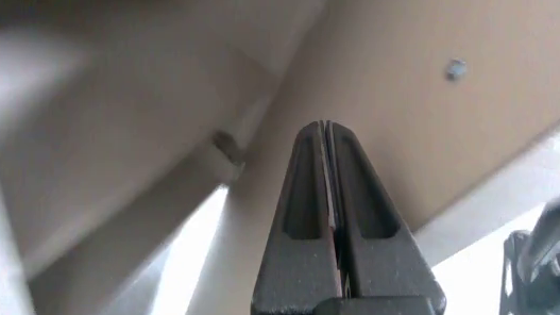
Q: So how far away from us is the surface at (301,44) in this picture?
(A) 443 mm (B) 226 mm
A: A
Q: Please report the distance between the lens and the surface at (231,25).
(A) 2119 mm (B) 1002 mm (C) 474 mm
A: C
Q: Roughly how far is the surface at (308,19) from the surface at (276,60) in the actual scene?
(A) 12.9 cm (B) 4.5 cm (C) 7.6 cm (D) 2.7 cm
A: C
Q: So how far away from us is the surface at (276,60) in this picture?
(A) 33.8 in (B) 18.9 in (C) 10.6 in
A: B
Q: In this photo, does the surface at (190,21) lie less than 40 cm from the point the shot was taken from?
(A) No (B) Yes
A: A
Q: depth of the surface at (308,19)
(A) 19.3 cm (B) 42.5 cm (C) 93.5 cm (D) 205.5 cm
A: B
